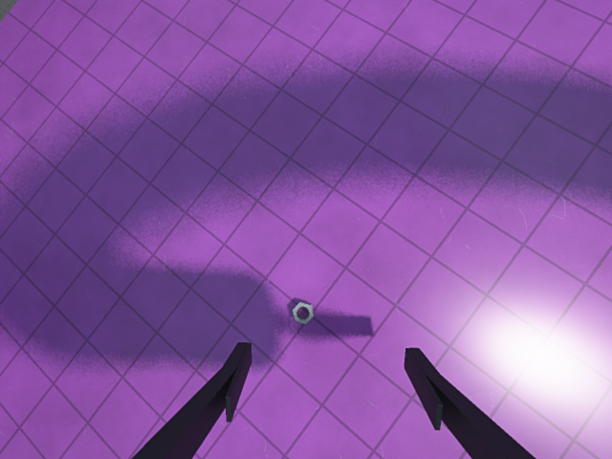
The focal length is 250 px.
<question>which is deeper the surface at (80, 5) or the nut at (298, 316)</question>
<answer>The surface at (80, 5)</answer>
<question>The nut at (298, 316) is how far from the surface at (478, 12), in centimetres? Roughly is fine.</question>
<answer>About 26 cm</answer>
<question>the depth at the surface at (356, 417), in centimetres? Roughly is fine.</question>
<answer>About 16 cm</answer>
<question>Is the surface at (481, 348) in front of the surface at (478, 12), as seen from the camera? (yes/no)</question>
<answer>Yes</answer>
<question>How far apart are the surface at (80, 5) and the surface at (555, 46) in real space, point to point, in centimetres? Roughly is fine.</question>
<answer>About 40 cm</answer>
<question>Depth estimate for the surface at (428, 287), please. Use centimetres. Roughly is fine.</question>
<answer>About 17 cm</answer>
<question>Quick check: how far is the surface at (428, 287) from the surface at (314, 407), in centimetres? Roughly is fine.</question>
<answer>About 11 cm</answer>
